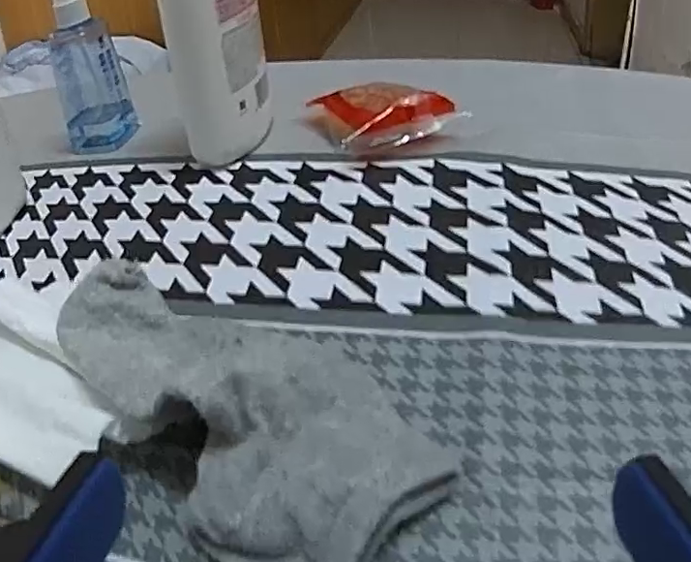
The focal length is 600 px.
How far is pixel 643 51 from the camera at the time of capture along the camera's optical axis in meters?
1.573

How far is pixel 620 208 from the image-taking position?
0.841ft

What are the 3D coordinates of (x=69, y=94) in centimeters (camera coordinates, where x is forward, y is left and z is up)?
(33.0, 17.3, 11.6)

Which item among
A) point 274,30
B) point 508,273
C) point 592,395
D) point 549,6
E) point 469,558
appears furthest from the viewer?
point 549,6

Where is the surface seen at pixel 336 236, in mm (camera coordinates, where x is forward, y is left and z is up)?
(256, 4, 19)

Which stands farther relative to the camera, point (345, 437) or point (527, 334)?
point (527, 334)

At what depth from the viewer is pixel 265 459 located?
0.146m

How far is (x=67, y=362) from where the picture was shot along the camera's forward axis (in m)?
0.188

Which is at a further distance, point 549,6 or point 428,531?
point 549,6

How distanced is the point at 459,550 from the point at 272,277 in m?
0.133

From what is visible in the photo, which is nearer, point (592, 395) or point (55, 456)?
point (55, 456)

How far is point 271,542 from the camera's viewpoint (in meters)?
0.137

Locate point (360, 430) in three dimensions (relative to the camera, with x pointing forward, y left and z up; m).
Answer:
(0.164, -0.004, -0.042)

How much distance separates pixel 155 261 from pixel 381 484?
0.158 m

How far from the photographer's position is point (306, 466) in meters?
0.147

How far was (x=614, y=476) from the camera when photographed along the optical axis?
15.5 centimetres

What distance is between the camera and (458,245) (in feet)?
0.802

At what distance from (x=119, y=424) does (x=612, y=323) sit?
0.170 meters

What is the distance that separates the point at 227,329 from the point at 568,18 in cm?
308.8

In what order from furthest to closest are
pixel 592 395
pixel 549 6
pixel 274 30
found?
pixel 549 6
pixel 274 30
pixel 592 395

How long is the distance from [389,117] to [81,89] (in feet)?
0.632

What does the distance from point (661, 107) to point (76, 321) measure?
358mm

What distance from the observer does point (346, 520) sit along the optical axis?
137 mm
